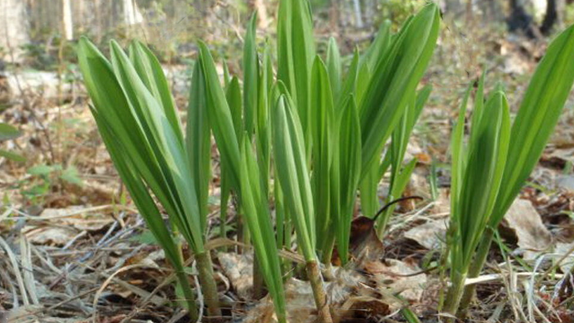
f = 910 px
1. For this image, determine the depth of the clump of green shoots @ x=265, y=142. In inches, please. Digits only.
22.0
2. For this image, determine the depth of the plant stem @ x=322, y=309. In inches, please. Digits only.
20.2
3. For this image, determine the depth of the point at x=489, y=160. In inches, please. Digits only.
20.0
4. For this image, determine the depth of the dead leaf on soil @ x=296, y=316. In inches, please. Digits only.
21.1
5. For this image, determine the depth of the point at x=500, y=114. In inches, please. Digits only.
19.8
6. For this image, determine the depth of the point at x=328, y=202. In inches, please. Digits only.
21.7
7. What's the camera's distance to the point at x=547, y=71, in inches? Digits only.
20.8
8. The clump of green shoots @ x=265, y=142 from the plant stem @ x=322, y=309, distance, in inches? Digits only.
4.4
